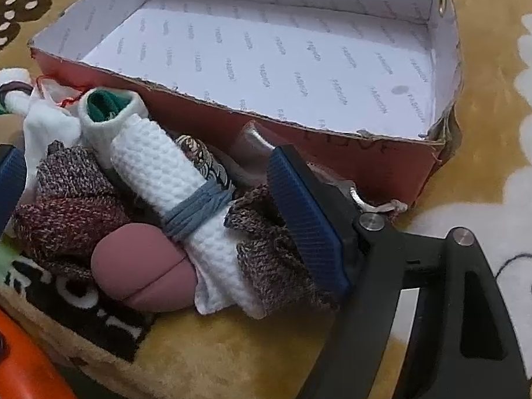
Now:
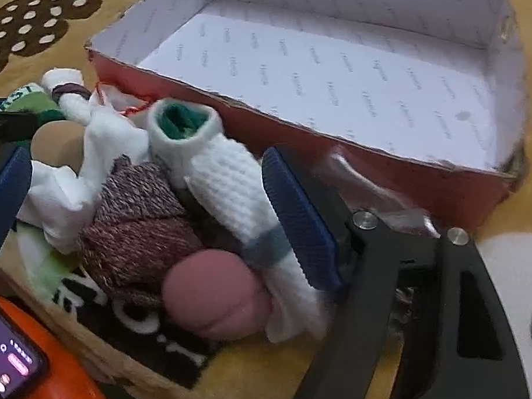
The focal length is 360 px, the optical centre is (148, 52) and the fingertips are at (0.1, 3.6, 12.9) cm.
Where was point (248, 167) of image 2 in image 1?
[161, 144]
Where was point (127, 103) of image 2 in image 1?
[65, 95]
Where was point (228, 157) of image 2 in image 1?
[141, 135]
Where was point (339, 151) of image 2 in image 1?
[253, 126]
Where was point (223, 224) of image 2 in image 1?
[143, 199]
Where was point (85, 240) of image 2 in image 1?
[16, 216]
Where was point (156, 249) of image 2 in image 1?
[80, 223]
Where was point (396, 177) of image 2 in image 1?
[315, 150]
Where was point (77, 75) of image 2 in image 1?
[24, 73]
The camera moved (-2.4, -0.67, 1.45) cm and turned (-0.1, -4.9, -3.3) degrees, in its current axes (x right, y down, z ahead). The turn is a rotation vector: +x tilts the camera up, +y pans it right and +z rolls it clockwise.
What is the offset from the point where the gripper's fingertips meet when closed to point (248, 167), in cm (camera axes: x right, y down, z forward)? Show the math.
Same point in image 1: (161, 144)
Lens distortion: too large to triangulate
Depth ≈ 13.5 cm
Right of the camera ≈ 4.0 cm
Down from the camera ≈ 4.6 cm
From the fingertips = (right, down, depth) − fingertips = (4.0, 4.6, 13.5) − (0.1, 3.6, 12.9) = (3.9, 1.0, 0.6) cm
Between the fingers? maybe
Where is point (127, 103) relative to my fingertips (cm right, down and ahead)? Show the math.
Same point in image 1: (65, 95)
Lens distortion: small
With the camera's turn undone = (65, 95) rotated by (0.1, 4.9, 3.3) degrees = (95, 90)
Parallax in x = 95 − 127 = -32 px
Pixels from centre = 95 − 148 = -53 px
Depth = (focal length × move right − pixels from centre × move ahead) / parallax = (360 × (-2.4) − (-53) × 1.45) / (-32) = (-864 − (-76.85)) / (-32) = -787.15 / (-32) = 24.6 cm
Right of the camera = (x − centre x) × depth / focal length = (127 − 148) × 24.6 / 360 = -1.4 cm
Down from the camera = (y − centre y) × depth / focal length = (103 − 52) × 24.6 / 360 = 3.5 cm
From the fingertips = (right, down, depth) − fingertips = (-1.4, 3.5, 24.6) − (0.1, 3.6, 12.9) = (-1.5, -0.1, 11.7) cm
Between the fingers? no
